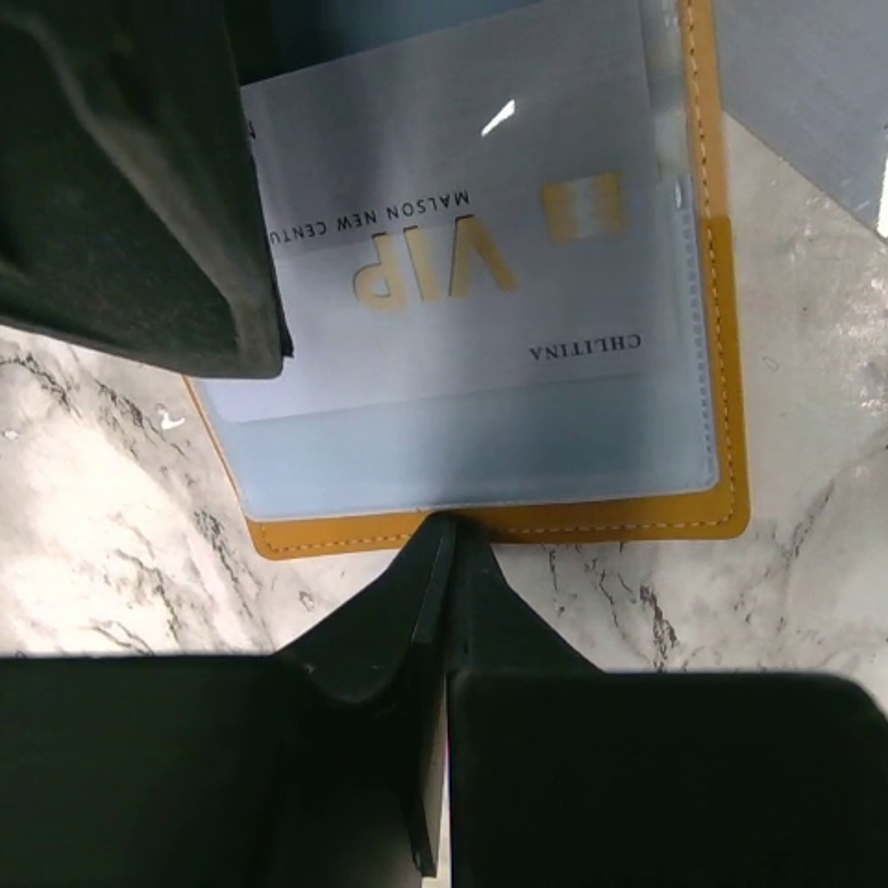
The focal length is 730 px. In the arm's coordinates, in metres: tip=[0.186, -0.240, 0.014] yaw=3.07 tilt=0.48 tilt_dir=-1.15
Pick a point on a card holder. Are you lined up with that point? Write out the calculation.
Card holder: pixel (548, 398)
Where the gripper would land: (457, 532)
Error right in the image ≈ 0.020 m
Error up in the image ≈ 0.035 m
Image right, in the arm's axes = (cos(yaw), sin(yaw)) = (cos(3.07), sin(3.07)) = (-0.997, 0.072)
Image up, in the arm's axes = (-sin(yaw), cos(yaw)) = (-0.072, -0.997)
Move = error right × image right + error up × image up = 0.020 × (-0.997, 0.072) + 0.035 × (-0.072, -0.997) = (-0.022, -0.033) m
New position = tip + move = (0.186, -0.240) + (-0.022, -0.033) = (0.164, -0.273) m
Distance to move = √((-0.022)² + (-0.033)²) = 0.040 m
Lined up (within 0.02 m)? 0.040 ≥ 0.02, so no
